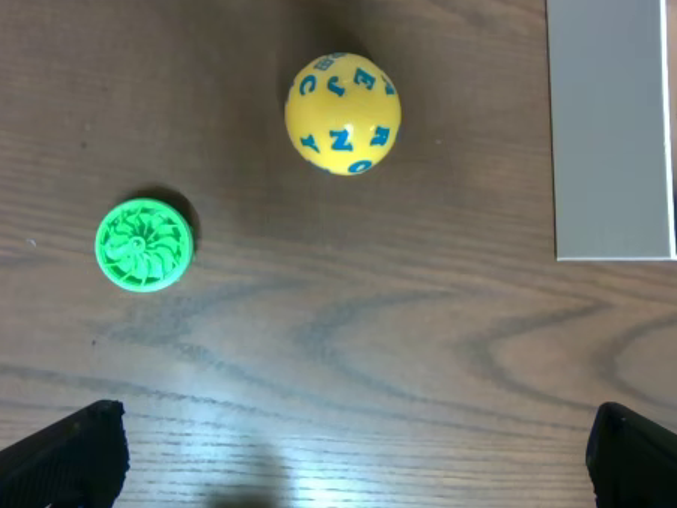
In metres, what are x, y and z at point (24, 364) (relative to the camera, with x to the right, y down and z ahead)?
(-0.182, 0.064, 0.284)

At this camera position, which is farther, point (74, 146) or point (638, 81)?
point (74, 146)

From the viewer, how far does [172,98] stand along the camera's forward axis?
29.8 centimetres

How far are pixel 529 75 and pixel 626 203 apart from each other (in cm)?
12.4

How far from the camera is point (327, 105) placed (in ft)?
0.81

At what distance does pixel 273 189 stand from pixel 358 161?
0.07 meters

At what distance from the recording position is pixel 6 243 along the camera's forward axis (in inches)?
11.16

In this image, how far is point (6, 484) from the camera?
69 mm

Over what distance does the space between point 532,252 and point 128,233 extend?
256mm

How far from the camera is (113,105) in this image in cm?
29.3

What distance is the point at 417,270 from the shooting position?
0.32 meters

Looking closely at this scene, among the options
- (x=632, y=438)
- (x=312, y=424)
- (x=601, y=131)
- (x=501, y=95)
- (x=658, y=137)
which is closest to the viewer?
(x=632, y=438)

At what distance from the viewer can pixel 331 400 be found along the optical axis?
0.31 metres

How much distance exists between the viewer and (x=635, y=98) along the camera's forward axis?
245 millimetres

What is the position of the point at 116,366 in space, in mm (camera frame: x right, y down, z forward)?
(-132, 67, 291)

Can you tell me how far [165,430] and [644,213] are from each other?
295mm

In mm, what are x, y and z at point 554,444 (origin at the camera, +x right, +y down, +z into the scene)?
(150, 132, 331)

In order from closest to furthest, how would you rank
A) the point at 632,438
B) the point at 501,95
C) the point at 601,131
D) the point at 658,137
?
1. the point at 632,438
2. the point at 658,137
3. the point at 601,131
4. the point at 501,95

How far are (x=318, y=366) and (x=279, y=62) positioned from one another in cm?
19.3

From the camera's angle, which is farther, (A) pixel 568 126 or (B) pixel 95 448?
(A) pixel 568 126

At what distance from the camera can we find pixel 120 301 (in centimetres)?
29.2

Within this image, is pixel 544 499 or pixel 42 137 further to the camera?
pixel 544 499

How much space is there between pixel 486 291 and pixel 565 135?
0.11m
